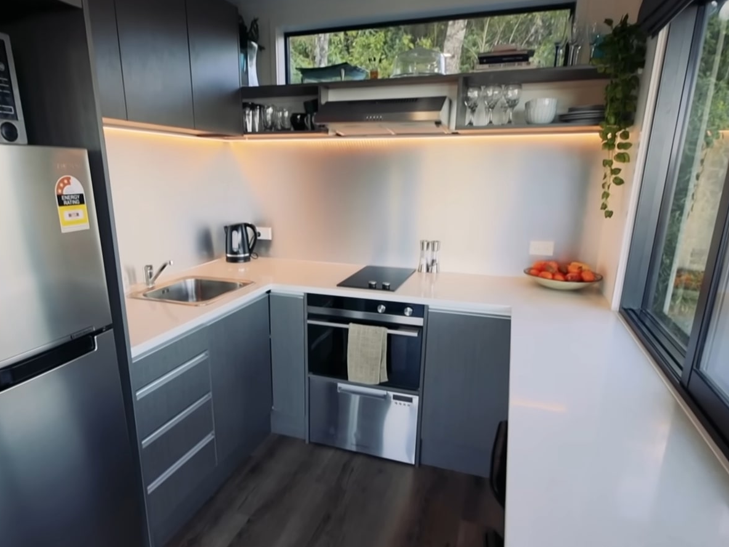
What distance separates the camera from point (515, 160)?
2.64 meters

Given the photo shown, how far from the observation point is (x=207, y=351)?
198cm

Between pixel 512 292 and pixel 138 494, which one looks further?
pixel 512 292

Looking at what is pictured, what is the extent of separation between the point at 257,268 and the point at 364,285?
30.0 inches

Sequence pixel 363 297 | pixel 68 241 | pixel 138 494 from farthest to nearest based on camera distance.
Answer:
pixel 363 297 > pixel 138 494 > pixel 68 241

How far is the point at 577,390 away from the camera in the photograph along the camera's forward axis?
1390mm

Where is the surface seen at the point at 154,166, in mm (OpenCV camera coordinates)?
(-1136, -569, 2421)

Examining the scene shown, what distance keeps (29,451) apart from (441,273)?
87.2 inches

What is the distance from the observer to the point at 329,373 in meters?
2.50

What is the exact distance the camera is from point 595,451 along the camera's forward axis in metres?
1.08

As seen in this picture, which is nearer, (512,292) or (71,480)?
(71,480)

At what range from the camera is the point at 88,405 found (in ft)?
4.24

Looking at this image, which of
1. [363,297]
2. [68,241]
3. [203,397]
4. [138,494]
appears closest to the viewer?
[68,241]

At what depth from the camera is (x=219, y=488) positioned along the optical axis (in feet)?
7.16

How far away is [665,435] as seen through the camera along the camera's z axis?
119cm

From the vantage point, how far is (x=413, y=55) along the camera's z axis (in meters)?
2.53

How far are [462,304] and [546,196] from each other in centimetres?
88

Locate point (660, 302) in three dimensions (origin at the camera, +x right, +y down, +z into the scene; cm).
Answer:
(123, 13, 199)

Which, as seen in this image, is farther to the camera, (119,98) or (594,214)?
(594,214)

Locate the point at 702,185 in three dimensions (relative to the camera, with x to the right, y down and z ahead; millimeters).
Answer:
(1178, -302, 1708)

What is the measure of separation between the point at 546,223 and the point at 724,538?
200cm

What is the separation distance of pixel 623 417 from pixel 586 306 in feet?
3.62

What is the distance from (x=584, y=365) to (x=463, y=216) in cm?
138
